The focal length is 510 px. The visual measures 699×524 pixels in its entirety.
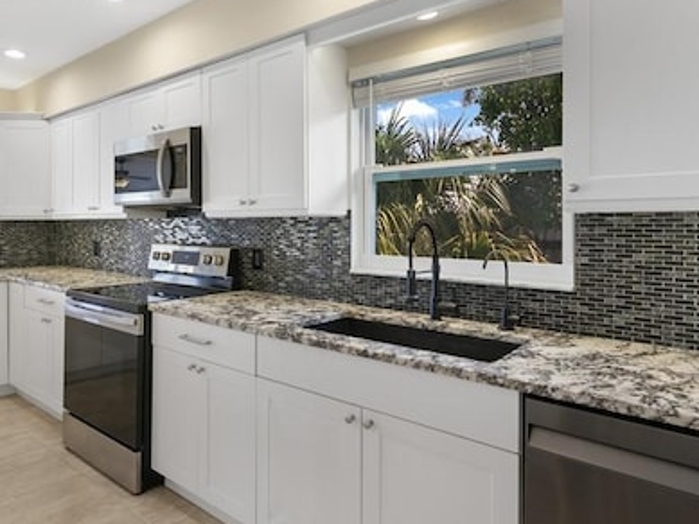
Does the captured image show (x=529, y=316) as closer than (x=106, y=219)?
Yes

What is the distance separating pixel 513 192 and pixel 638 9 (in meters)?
0.78

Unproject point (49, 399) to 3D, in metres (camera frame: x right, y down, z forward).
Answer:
(-1.95, 0.89, 3.13)

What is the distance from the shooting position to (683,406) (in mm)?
1252

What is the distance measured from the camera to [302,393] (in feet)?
6.04

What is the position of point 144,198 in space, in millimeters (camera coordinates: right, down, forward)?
(-1227, -381, 2899)

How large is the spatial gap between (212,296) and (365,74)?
1.33 m

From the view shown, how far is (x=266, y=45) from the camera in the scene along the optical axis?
2.38 m

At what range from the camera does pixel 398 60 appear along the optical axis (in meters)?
2.30

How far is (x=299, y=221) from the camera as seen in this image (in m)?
2.64

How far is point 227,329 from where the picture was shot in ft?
6.76

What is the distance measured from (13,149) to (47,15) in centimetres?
146

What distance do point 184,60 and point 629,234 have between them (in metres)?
2.25

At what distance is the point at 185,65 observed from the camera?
2675mm

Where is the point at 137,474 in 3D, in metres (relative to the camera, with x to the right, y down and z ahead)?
(-1.01, 1.00, 2.36)

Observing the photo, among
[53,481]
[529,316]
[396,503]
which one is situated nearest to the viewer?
[396,503]

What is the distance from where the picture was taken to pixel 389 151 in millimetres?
2467

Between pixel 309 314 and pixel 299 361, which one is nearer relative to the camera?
pixel 299 361

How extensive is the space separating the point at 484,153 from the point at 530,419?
118cm

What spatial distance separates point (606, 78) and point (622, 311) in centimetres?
76

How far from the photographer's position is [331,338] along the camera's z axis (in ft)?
5.76

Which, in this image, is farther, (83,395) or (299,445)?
(83,395)

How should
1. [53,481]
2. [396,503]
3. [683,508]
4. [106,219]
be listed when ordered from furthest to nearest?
[106,219] > [53,481] > [396,503] > [683,508]
